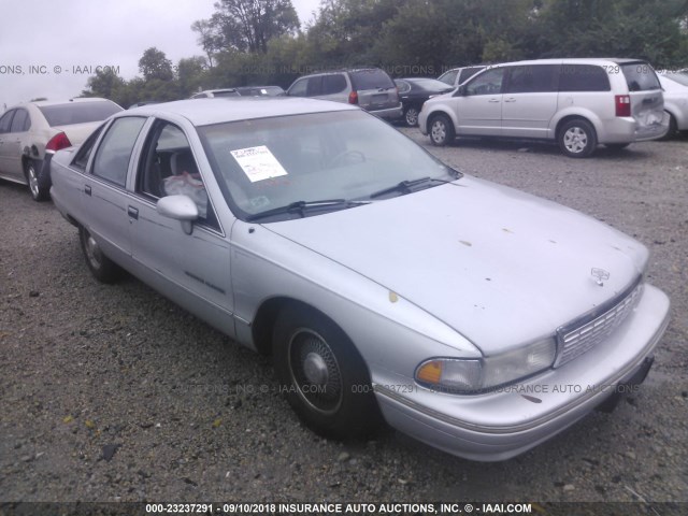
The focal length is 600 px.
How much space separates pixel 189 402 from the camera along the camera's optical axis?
335 centimetres

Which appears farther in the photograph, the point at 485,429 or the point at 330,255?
the point at 330,255

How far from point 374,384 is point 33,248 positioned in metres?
5.21

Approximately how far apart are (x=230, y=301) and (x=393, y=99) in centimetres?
1275

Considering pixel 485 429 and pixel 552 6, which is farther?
pixel 552 6

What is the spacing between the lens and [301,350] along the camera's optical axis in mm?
2932

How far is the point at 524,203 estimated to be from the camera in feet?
11.8

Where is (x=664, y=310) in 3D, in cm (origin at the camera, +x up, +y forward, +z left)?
(-26, 306, -163)

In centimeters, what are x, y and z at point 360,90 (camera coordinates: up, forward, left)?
(405, 1461, -40)

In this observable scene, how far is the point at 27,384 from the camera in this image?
3607mm

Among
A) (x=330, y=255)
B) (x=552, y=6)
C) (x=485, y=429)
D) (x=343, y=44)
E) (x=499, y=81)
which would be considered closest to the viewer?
(x=485, y=429)

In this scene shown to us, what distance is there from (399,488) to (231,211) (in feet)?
5.19

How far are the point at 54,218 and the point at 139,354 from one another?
4644 millimetres

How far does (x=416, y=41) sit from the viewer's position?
25.5 meters

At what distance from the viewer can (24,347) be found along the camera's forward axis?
13.4ft

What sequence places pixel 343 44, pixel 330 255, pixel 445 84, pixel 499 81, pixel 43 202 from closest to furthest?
pixel 330 255
pixel 43 202
pixel 499 81
pixel 445 84
pixel 343 44

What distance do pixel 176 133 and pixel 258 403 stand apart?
1.74 m

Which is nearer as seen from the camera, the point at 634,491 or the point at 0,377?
the point at 634,491

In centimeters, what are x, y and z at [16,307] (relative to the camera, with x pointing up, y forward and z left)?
(-40, 477, 259)

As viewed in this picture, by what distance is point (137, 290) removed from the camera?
4965 millimetres

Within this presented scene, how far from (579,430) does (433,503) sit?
2.92ft

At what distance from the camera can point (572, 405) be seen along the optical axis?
2.37 m

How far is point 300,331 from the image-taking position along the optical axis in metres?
2.85
